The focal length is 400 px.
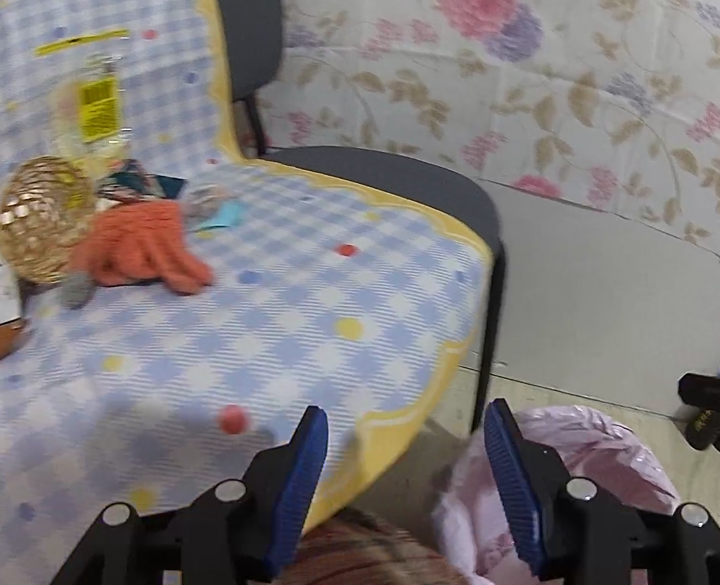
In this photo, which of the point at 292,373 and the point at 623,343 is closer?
the point at 292,373

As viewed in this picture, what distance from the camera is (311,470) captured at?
3.55 inches

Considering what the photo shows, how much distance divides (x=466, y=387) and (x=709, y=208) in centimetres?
58.0

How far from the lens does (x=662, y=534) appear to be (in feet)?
0.171

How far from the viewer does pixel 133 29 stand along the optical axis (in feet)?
1.101

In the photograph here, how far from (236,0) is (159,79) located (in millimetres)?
154

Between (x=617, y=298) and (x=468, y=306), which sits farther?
(x=617, y=298)

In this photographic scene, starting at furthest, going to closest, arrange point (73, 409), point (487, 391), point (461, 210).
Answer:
point (487, 391), point (461, 210), point (73, 409)

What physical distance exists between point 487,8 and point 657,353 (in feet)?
2.221

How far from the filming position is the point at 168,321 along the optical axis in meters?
0.215

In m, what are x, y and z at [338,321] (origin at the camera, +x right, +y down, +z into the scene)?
(-0.012, 0.017, 0.228)

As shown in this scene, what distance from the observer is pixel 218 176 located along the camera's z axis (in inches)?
17.58

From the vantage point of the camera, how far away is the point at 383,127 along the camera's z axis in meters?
0.596

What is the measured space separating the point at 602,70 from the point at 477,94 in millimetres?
189

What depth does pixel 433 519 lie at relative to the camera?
31.3 cm

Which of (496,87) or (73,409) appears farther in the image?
(496,87)

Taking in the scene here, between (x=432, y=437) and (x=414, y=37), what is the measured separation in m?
0.669

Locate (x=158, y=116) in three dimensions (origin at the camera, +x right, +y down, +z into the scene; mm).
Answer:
(-249, -215, 410)

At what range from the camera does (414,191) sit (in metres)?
0.367

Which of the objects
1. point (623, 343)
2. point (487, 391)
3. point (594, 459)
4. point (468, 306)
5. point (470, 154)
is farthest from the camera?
point (623, 343)

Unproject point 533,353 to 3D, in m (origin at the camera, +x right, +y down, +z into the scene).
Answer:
(0.338, 0.117, 0.724)

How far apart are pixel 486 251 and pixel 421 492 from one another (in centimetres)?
46.2

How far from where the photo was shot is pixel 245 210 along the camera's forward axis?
352 mm
